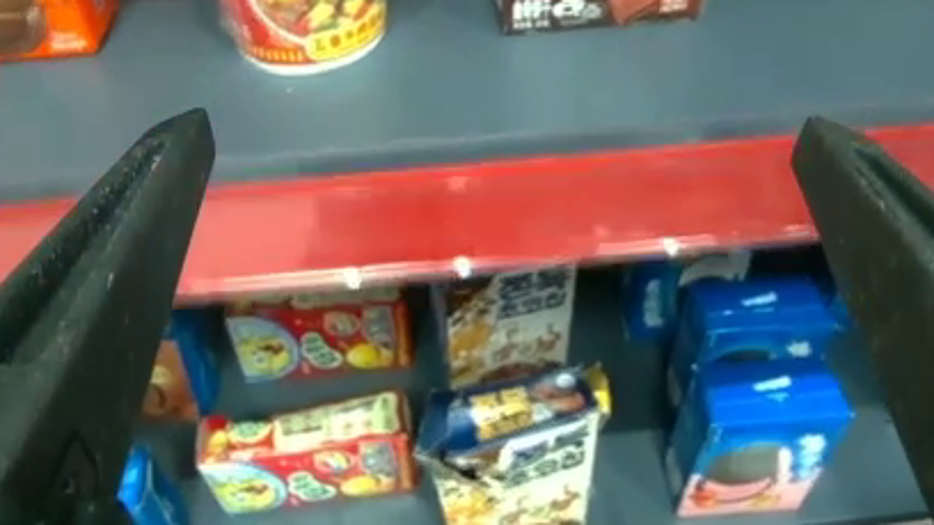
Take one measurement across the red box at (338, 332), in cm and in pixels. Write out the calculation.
Physical span: about 15.4 cm
Edges: (231, 342), (409, 326)
Span in the image = sqrt((409 - 231)^2 + (342 - 326)^2) = 179 px
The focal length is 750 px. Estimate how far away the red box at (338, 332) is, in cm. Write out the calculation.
Distance = focal length * physical span / span in the image = 750 * 15.4 / 179 = 64.5 cm
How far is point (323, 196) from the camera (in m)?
0.249
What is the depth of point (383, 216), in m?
0.255
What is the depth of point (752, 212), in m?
0.271
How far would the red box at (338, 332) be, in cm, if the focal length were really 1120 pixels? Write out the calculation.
Distance = focal length * physical span / span in the image = 1120 * 15.4 / 179 = 96.4 cm
